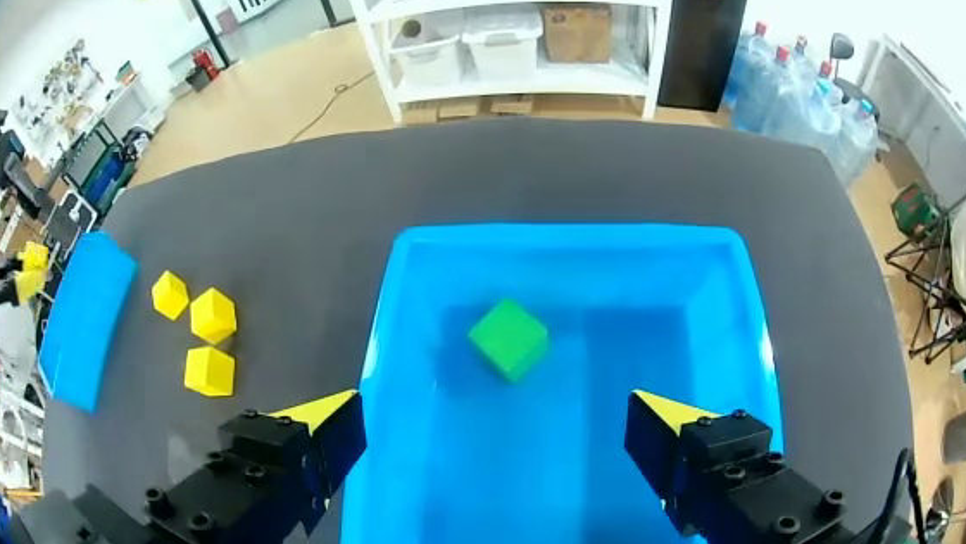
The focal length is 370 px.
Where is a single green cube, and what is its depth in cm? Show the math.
Position in the image: (509, 339)
Endpoints: (487, 362), (534, 315)
Size in the image = √((534 - 487)² + (362 - 315)²) = 66 px
Actual size ≈ 3.3 cm
Depth = focal length × actual size / size in the image = 370 × 3.3 / 66 = 18.5 cm
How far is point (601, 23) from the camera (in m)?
1.147
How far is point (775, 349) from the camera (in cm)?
18.8
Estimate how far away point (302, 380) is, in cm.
21.0
